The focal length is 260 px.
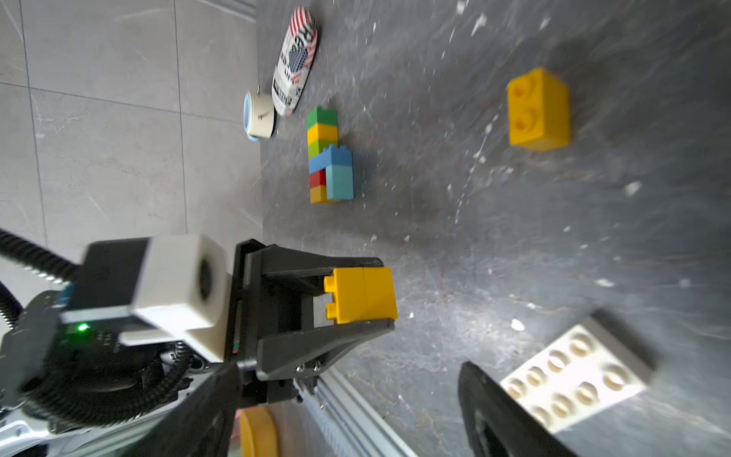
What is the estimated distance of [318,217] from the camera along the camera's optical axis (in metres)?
0.419

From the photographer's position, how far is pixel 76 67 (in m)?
0.525

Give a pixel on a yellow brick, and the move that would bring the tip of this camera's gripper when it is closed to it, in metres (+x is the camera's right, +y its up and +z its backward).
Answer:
(361,295), offset (0.006, 0.011, -0.067)

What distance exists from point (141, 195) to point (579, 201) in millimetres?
758

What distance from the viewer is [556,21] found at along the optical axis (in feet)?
0.507

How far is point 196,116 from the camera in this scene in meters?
0.650

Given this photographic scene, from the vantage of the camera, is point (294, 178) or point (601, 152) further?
point (294, 178)

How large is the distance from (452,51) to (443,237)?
14.4 centimetres

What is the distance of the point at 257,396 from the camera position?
16.0 cm

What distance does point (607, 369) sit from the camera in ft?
0.424

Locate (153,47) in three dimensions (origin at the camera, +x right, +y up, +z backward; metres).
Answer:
(-0.465, 0.397, -0.600)

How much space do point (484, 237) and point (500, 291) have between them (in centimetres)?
3.9

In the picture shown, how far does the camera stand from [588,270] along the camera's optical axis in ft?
0.485

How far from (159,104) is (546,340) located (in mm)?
807

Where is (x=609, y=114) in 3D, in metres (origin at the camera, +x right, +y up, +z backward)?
(0.139, 0.057, -0.138)

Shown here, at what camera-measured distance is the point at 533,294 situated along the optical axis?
0.559ft

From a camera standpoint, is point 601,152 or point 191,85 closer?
point 601,152

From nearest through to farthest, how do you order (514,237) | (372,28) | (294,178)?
(514,237) → (372,28) → (294,178)
